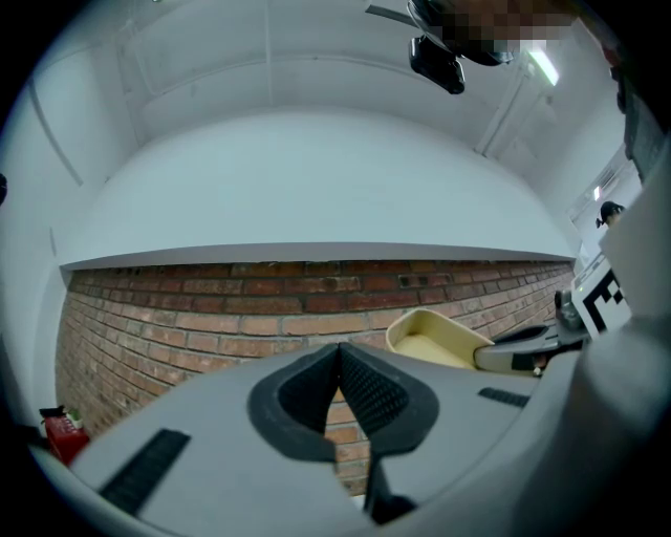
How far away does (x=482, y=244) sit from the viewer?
42.5cm

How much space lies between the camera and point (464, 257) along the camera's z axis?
489mm

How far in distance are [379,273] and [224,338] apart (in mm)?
493

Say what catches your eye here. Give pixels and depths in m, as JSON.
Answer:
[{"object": "container", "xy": [439, 341], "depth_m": 0.184}]

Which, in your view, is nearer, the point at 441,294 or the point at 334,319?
the point at 334,319

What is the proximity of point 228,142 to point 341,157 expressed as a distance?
0.56 metres

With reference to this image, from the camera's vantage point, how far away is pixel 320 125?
0.53 meters

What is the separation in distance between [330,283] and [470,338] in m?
0.36

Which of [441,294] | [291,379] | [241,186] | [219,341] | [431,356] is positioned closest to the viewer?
[291,379]

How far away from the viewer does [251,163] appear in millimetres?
449

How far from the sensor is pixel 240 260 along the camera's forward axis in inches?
15.94

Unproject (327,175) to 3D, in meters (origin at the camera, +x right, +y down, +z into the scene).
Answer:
(-0.028, -0.284, 0.447)

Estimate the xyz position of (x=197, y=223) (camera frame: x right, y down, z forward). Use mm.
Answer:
(-387, -122, 349)

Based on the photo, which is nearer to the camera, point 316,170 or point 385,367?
point 385,367

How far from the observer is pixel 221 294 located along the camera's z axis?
0.41m

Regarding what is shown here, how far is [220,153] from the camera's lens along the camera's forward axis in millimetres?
479

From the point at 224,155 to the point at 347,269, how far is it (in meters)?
0.66

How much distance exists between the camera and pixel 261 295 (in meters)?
0.43
